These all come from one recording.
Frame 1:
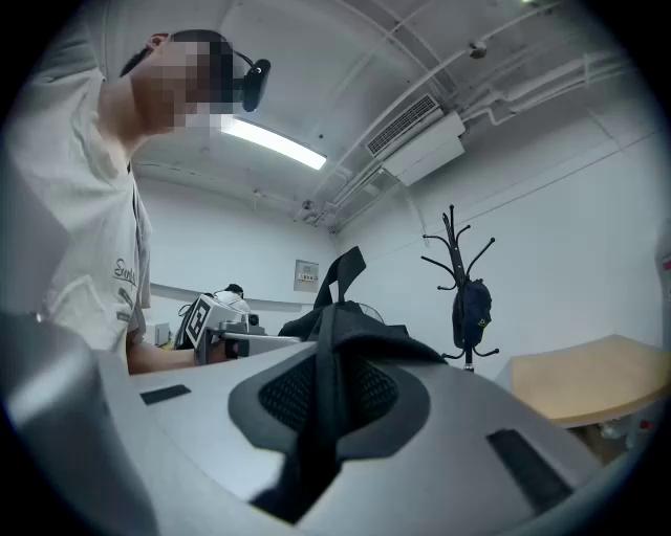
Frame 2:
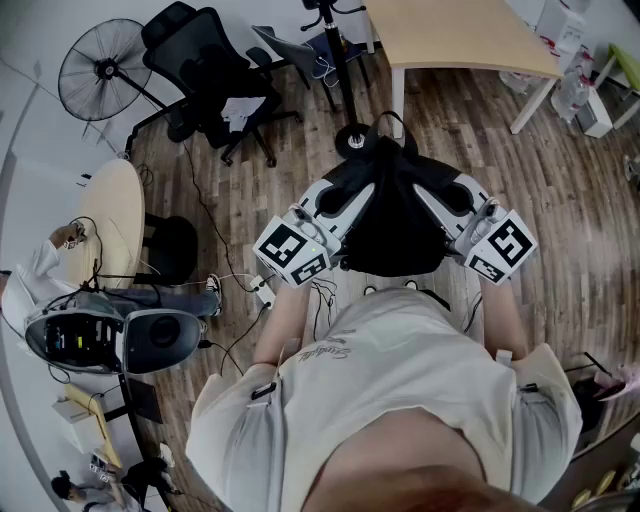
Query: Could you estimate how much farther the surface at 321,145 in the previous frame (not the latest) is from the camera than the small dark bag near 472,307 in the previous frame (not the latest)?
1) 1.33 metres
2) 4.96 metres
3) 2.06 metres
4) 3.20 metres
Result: 1)
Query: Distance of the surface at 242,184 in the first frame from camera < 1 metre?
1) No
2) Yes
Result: 1)
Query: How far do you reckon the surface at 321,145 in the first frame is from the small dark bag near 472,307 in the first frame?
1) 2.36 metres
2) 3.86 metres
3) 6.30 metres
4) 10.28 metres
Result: 1)
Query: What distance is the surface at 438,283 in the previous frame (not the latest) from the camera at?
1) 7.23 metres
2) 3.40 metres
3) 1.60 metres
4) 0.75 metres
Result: 3)
